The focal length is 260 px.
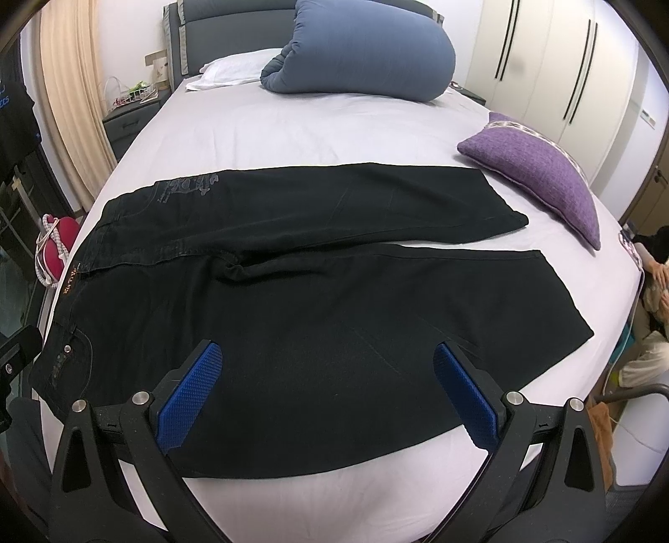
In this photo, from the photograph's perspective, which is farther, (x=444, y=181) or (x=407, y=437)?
(x=444, y=181)

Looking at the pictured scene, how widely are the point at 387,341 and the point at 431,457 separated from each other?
125 millimetres

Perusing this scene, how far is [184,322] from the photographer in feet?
0.776

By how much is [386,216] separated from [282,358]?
0.255 m

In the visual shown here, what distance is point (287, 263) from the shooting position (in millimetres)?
298

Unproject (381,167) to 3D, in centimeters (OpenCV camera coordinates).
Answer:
(9.7, -20.1, 46.9)

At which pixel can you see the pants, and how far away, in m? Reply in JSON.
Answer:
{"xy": [293, 293], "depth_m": 0.277}

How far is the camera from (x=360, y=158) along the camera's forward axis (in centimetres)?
59.4

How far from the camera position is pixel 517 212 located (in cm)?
41.4

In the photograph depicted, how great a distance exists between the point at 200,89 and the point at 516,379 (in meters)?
1.789

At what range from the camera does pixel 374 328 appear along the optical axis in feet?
0.844

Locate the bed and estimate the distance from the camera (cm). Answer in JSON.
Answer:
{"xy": [293, 130], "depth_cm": 68.9}

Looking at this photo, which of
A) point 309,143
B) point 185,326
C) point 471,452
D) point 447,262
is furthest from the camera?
point 309,143

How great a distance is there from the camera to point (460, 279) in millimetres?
308

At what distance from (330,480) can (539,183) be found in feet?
2.255

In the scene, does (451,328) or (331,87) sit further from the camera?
(331,87)

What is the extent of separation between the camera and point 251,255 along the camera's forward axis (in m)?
0.299

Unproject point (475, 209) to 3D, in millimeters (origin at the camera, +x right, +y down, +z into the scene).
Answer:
(264, -111, 414)

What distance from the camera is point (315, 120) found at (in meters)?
0.753
